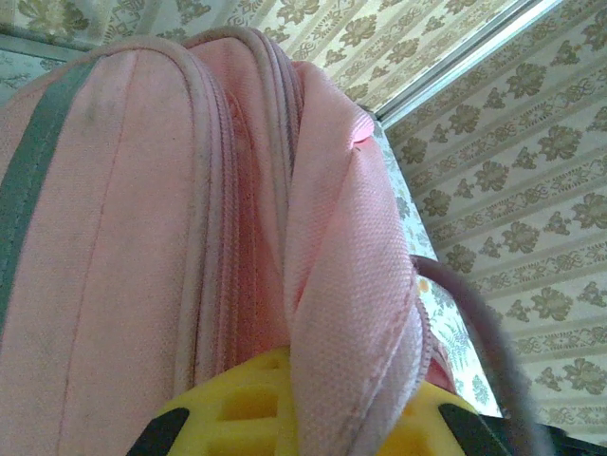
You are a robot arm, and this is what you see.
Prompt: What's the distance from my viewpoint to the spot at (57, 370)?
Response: ~10.0 cm

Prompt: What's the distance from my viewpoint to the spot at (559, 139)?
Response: ~68.8 cm

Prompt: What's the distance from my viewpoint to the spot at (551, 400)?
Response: ~73.2 cm

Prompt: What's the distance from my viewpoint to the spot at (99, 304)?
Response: ~10.4 cm

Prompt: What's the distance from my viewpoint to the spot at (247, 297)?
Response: ~10.3 cm

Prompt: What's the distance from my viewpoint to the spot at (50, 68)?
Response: ~42.8 cm

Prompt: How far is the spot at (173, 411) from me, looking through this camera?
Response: ~6.3 cm

